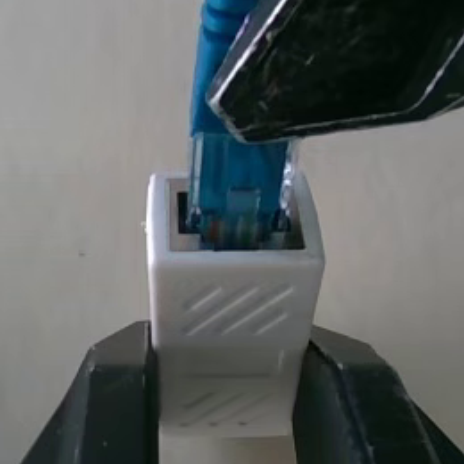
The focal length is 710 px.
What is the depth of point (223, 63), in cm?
7.1
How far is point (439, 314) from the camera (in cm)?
11.5
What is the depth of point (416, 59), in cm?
6.4
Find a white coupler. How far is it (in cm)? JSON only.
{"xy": [232, 298], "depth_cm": 8.4}
